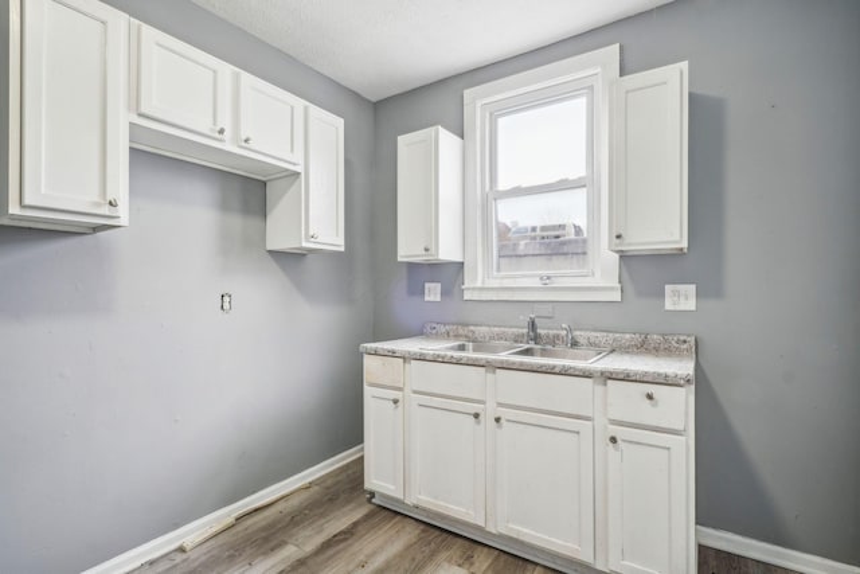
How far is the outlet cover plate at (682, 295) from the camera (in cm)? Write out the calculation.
Edges: (664, 297), (696, 297)
True size ~ 15.7 cm
Size in the image = 696 - 664 = 32 px
Focal length ~ 440 px
Distance = focal length * true size / size in the image = 440 * 15.7 / 32 = 215.9 cm
